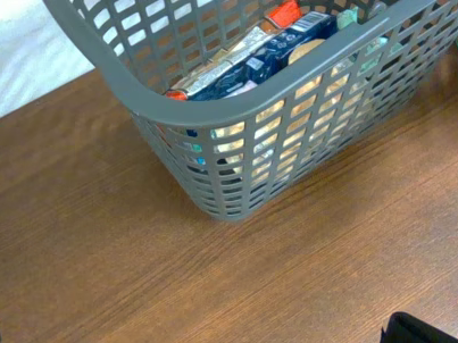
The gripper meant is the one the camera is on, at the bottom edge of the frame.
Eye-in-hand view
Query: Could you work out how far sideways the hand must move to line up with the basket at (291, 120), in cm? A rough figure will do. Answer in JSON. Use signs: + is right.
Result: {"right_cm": 7}
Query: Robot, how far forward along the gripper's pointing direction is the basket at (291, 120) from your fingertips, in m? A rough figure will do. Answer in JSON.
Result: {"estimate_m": 0.23}
